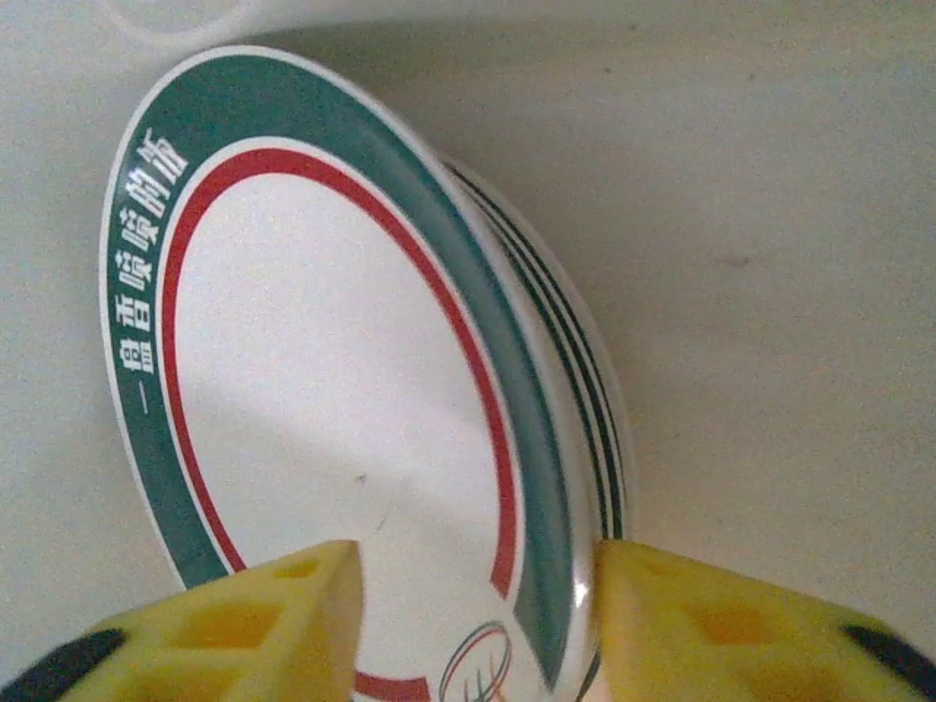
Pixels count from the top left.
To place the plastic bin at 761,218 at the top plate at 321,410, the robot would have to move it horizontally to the left in the image.
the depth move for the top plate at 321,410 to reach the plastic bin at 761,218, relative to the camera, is closer
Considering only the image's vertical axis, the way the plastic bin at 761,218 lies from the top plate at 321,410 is up.
